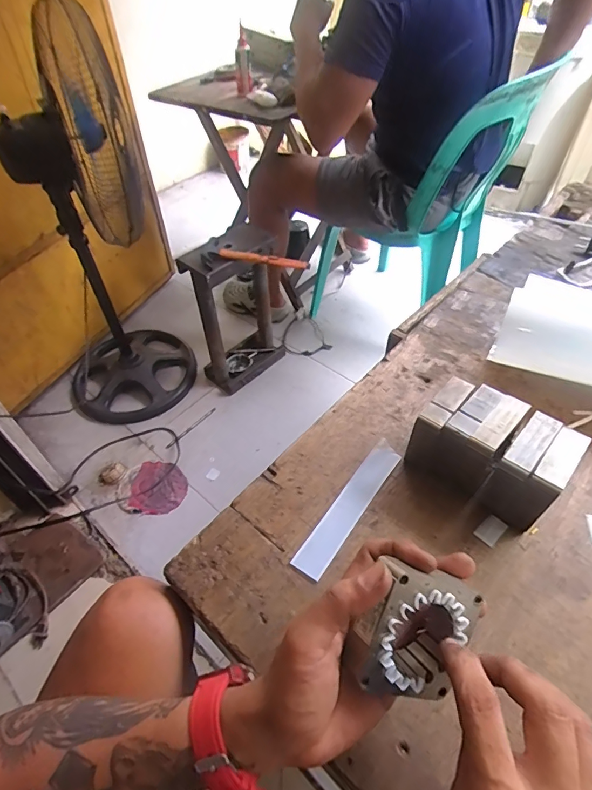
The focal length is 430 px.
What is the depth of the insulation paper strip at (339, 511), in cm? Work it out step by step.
Edges: (390, 445), (302, 573)
Real size ≈ 15.2 cm
Size in the image = √((390 − 302)² + (573 − 445)²) = 155 px
Distance = focal length × real size ÷ size in the image = 430 × 15.2 ÷ 155 = 42.2 cm
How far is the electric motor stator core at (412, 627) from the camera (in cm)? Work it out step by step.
Edges: (437, 570), (384, 695)
Real size ≈ 8.7 cm
Size in the image = √((437 − 384)² + (695 − 570)²) = 136 px
Distance = focal length × real size ÷ size in the image = 430 × 8.7 ÷ 136 = 27.5 cm
